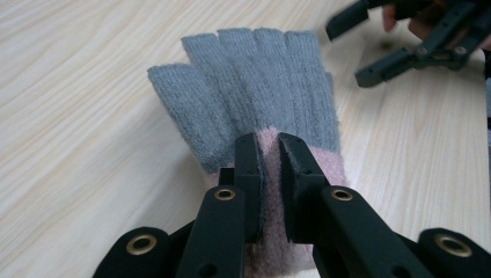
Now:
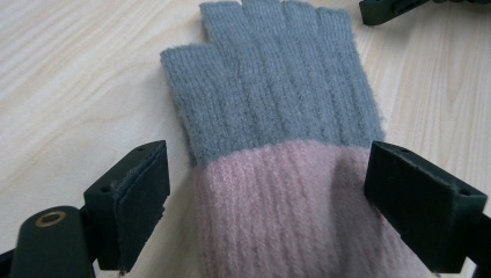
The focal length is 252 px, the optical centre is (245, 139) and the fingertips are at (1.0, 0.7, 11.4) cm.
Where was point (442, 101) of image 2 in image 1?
[410, 132]
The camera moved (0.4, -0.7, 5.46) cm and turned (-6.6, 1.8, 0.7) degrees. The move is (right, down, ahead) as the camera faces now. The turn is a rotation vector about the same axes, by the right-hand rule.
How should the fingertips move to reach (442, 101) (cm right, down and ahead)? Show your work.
Match in image 1: (410, 132)
Lens distortion: small
With the camera's turn undone = (410, 132) rotated by (6.6, -1.8, -0.7) degrees = (400, 101)
Disparity in x = 400 - 442 = -42 px
Pixels from centre = 400 - 245 = 155 px
Depth = (focal length · move right - pixels from centre · move ahead) / disparity = (252 · 0.4 - 155 · 5.46) / (-42) = (100.8 - 846.3) / (-42) = -745.5 / (-42) = 17.8 cm
Right of the camera ≈ 14.1 cm
Down from the camera ≈ -2.7 cm
From the fingertips = (right, down, depth) - fingertips = (14.1, -2.7, 17.8) - (1.0, 0.7, 11.4) = (13.1, -3.4, 6.4) cm
Is that point where the fingertips would close? no
